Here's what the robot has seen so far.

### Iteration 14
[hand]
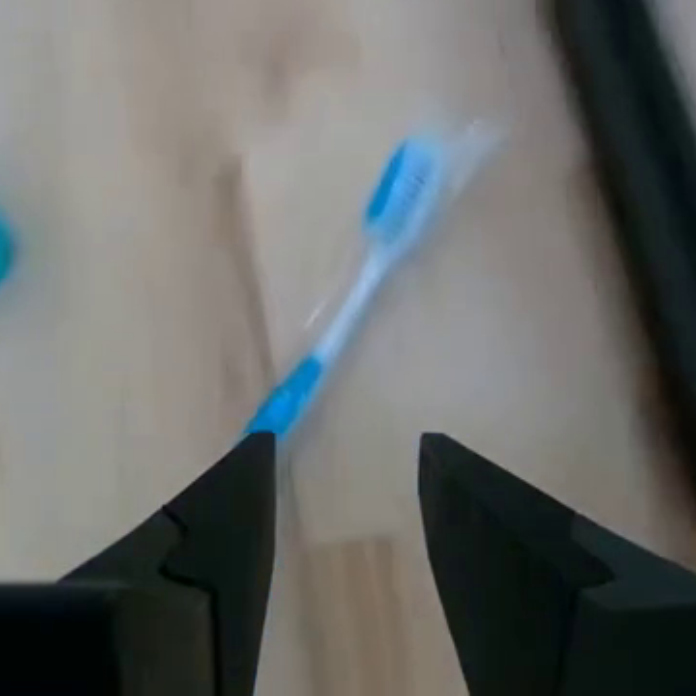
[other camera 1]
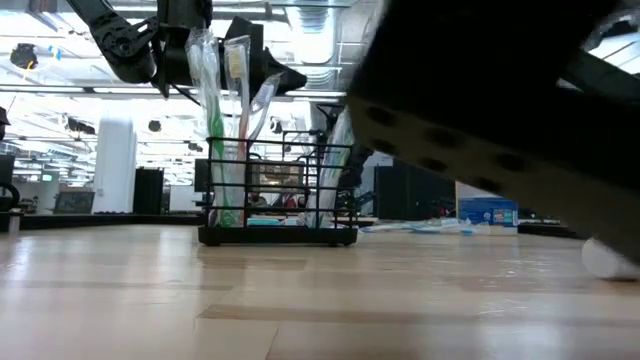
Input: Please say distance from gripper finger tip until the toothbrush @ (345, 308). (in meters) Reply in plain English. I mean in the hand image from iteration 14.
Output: Measured from the fingertips, the toothbrush @ (345, 308) is 0.072 metres away.

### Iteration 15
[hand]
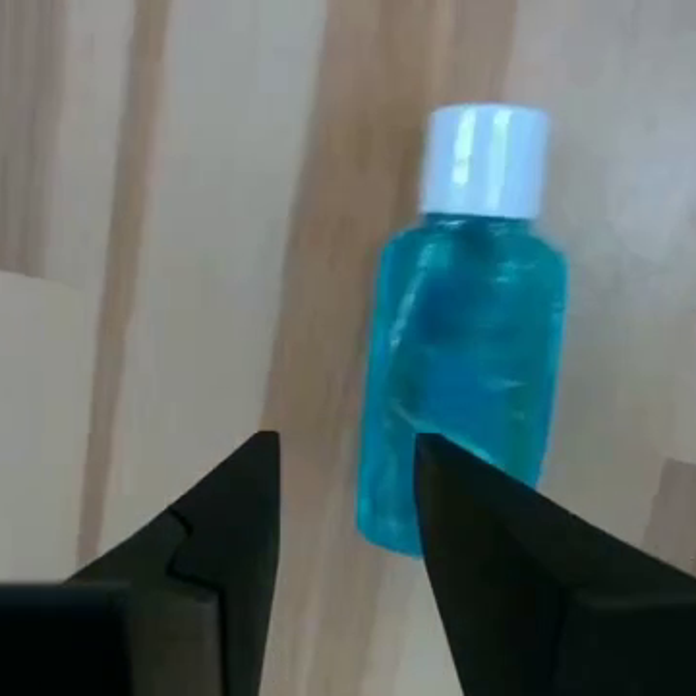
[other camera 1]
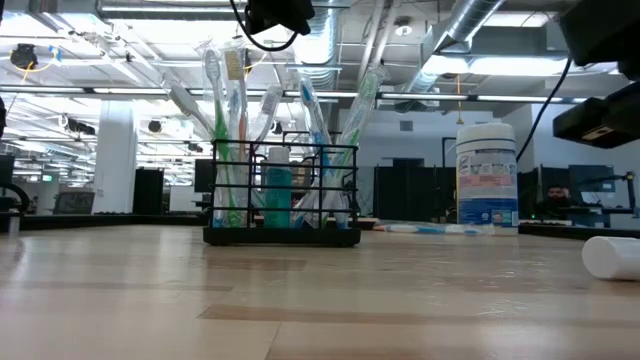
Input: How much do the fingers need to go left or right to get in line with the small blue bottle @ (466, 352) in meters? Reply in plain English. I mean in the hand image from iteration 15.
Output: The side-to-side move that centers the gripper on the small blue bottle @ (466, 352) is 0.024 metres to the right.
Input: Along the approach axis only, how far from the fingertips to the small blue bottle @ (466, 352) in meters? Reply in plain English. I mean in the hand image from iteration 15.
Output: For the fingertips to be even with the small blue bottle @ (466, 352), the arm must advance 0.017 metres.
